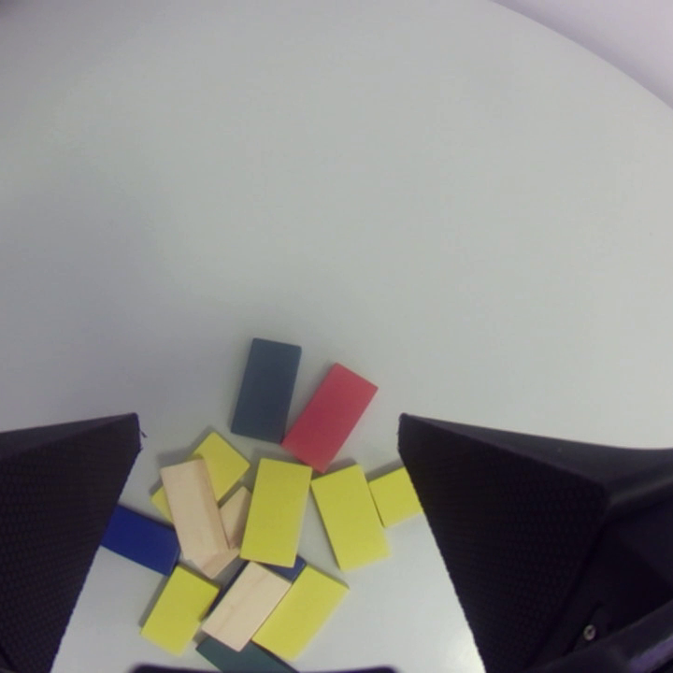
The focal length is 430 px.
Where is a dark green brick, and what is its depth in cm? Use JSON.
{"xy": [266, 387], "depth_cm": 17.8}
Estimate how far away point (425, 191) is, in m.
0.206
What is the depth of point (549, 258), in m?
0.186
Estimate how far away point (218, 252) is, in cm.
20.7
